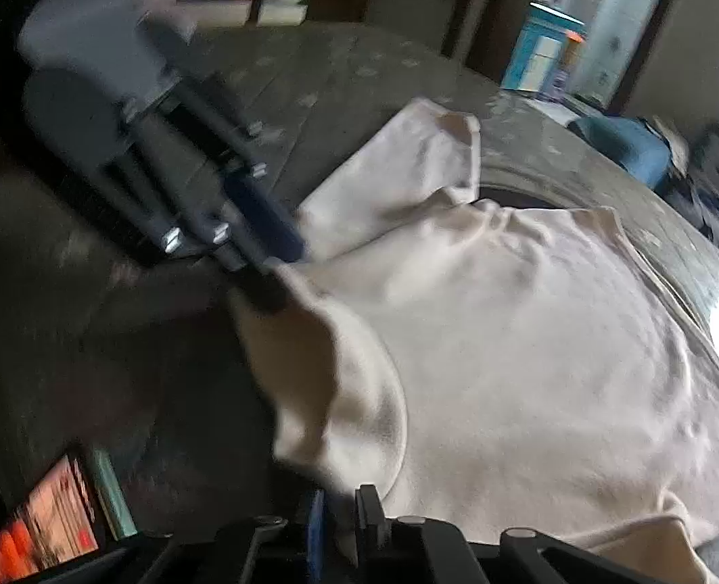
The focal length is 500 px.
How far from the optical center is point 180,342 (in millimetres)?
221

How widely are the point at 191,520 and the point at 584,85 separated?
15.196ft

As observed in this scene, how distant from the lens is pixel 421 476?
7.64 inches

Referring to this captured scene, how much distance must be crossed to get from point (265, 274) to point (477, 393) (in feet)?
0.378

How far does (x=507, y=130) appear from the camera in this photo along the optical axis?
55.2cm

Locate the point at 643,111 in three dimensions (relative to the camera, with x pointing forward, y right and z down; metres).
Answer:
(1.739, 1.147, -0.783)

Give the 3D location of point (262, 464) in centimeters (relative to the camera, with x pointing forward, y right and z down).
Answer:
(18.4, -3.8, 6.6)

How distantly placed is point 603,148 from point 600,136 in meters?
0.042

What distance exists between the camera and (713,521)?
0.215 metres

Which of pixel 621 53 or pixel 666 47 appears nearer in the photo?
pixel 666 47

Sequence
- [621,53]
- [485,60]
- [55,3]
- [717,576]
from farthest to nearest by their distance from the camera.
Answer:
[621,53] > [485,60] > [717,576] > [55,3]

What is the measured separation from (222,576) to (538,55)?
138.76 inches

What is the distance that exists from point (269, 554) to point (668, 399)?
0.938ft

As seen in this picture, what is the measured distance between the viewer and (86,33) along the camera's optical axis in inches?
6.65

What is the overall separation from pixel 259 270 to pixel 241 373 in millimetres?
48

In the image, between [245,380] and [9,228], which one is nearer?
[245,380]

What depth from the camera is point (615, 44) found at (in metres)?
3.550

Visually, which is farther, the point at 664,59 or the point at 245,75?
the point at 664,59

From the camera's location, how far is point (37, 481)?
0.153m

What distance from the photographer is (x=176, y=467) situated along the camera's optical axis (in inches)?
6.88

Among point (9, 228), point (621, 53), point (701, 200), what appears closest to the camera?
point (9, 228)

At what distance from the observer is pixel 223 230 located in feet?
0.665

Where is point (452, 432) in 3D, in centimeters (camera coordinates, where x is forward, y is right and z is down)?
(21.5, 4.2, 6.1)
